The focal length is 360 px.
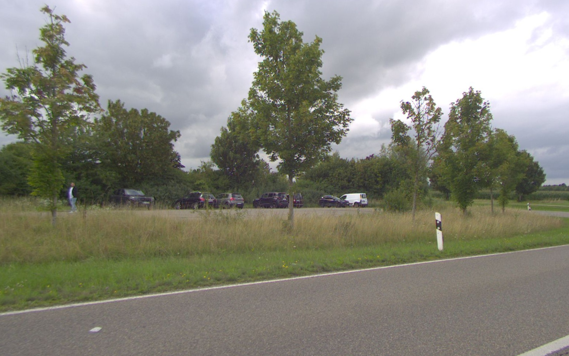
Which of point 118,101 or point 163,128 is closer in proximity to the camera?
point 118,101

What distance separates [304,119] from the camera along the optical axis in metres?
11.1

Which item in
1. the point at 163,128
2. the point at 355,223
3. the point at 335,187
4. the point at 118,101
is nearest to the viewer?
the point at 355,223

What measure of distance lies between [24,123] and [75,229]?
3117 millimetres

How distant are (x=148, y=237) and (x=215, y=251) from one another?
214 cm

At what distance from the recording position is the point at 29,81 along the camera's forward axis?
9.47 metres

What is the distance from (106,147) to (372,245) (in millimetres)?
31246

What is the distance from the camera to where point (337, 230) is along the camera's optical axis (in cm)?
1228

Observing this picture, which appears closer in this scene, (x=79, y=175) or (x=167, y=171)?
(x=79, y=175)

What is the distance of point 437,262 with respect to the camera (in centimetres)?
780

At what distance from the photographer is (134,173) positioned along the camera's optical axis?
3572 cm

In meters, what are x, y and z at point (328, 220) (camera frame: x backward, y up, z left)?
(-13.77, -1.58, -1.69)

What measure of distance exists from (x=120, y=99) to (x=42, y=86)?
27.9m

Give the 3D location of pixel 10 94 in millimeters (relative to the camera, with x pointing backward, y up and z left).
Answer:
(-8874, 1991, 6823)

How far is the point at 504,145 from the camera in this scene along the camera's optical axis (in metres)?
26.1

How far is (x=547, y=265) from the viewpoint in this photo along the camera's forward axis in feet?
25.2

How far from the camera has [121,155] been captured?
33.6 metres

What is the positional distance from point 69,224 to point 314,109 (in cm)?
795

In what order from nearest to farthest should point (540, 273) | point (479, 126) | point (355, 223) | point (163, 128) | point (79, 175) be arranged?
point (540, 273)
point (355, 223)
point (479, 126)
point (79, 175)
point (163, 128)

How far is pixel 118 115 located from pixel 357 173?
35.0 meters

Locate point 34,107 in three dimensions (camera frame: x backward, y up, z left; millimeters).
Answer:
(-10248, 1939, 7185)

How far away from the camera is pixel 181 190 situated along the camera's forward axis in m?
35.0
